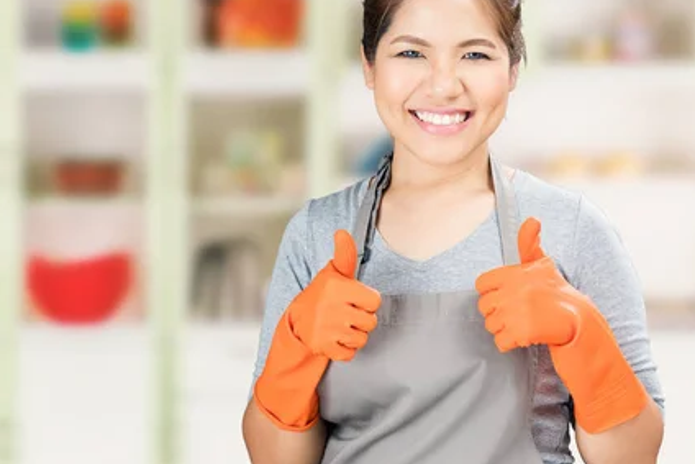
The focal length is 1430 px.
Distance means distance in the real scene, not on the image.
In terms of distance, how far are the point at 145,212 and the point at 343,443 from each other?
2.73m

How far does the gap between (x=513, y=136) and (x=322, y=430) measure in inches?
111

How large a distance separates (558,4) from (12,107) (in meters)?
1.60

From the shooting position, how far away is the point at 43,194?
3.93 m

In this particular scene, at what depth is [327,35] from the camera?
3763mm

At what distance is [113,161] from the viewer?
3.95m

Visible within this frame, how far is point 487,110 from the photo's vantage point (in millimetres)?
1374

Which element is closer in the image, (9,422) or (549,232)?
(549,232)

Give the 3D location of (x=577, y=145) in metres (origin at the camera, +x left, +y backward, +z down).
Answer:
(-0.68, -4.22, -0.26)

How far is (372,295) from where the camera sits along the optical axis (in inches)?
51.8

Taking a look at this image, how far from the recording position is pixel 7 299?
3802 millimetres

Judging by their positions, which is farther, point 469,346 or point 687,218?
point 687,218

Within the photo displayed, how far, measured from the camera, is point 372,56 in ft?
4.70

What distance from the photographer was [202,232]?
3.96 m

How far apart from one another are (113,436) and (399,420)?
2.55 meters

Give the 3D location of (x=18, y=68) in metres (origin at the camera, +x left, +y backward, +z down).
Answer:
(0.87, -3.80, -0.43)

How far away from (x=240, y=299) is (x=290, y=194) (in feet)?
1.03

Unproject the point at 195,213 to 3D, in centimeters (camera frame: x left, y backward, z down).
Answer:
(42, -395, -5)

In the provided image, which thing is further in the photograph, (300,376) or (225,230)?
(225,230)

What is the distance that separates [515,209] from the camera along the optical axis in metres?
1.42

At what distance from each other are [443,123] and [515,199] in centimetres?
12
